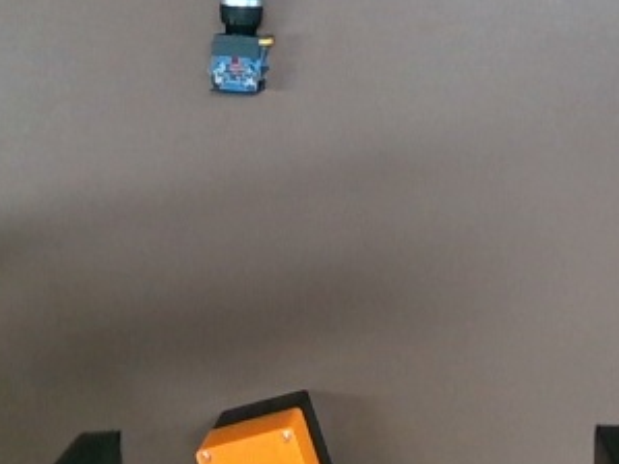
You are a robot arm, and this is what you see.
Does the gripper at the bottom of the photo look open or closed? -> Open, as far as visible
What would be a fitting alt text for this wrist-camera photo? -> Small blue-and-black component on a plain grey-brown surface
How far away from the viewer does the point located at (239,32) sit, in m? -> Roughly 0.551 m.
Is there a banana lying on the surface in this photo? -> No, there is no banana in view.
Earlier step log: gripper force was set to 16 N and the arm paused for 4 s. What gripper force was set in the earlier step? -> 16 N
Please tell me the depth of pixel (27,216) as seen from the camera. Report lengths in m. -> Roughly 0.638 m.
